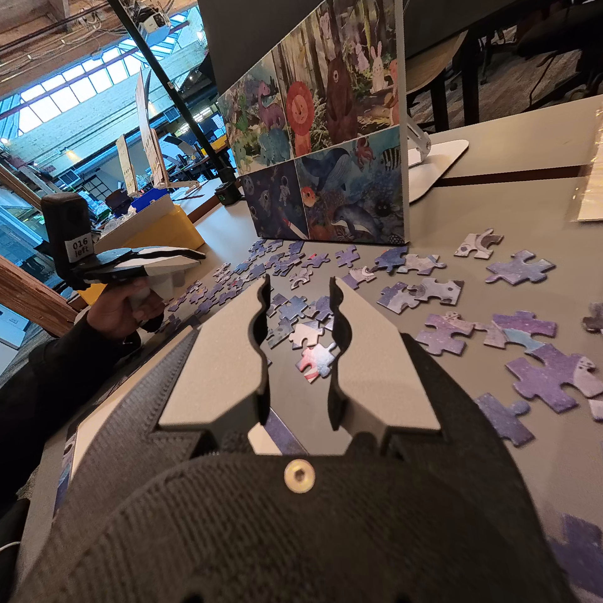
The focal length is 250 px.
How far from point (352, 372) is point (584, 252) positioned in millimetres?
219

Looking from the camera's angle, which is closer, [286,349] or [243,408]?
[243,408]

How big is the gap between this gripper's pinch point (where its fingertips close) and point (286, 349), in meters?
0.12

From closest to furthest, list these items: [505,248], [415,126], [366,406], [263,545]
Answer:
[263,545]
[366,406]
[505,248]
[415,126]

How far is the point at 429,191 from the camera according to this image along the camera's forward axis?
1.070 feet

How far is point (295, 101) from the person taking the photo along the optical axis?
292 mm

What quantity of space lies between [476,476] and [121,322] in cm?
43.3

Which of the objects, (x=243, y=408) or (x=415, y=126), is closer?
(x=243, y=408)

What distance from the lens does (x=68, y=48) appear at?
4138mm

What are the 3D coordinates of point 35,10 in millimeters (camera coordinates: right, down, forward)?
(-3848, -4216, 3662)

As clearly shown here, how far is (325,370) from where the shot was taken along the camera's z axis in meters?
0.21

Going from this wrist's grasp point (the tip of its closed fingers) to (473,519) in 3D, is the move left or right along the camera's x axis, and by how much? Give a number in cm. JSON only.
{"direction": "right", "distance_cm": 3.0}

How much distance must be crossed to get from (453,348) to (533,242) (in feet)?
0.39

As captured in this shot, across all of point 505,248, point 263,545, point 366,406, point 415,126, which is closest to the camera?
point 263,545

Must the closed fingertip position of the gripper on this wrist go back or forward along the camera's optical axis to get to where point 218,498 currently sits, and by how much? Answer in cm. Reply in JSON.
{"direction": "back", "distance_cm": 10.6}

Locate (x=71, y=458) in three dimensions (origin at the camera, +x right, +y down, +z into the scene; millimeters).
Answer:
(-265, 181, 292)

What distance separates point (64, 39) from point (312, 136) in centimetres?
668.6

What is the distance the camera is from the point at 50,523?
9.39 inches

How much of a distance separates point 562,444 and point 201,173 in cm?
579.4

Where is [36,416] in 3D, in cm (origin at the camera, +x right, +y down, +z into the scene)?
(-35.1, 15.3, 33.6)

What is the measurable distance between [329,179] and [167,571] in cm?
33.3

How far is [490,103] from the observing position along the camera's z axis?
2.13 m

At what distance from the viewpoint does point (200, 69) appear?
219.8 cm

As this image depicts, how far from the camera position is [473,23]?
0.19 meters

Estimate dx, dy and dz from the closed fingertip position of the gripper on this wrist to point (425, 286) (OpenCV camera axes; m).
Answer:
(0.109, 0.001, 0.069)

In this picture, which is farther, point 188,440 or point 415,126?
point 415,126

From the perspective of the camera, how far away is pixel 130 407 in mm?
67
